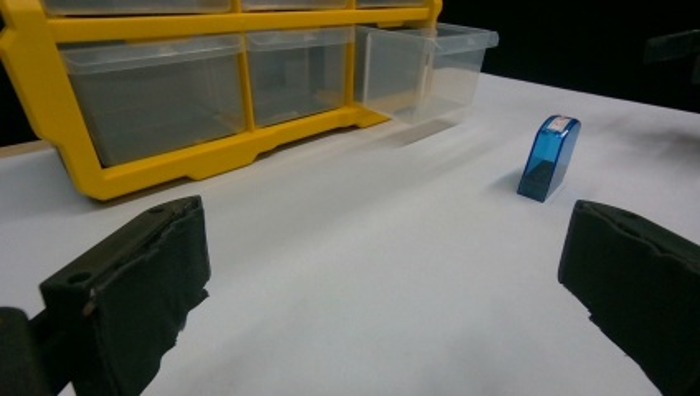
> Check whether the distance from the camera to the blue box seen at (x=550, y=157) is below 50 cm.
Yes.
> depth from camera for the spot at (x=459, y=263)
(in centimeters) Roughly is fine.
Around 22 cm.
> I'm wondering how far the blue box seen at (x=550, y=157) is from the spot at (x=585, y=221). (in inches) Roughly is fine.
Straight line: 8 in.
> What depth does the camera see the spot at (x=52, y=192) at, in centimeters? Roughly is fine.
Depth: 27 cm.
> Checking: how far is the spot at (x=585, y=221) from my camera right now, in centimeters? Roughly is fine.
About 8 cm from the camera.
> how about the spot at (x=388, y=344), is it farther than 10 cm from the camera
Yes.
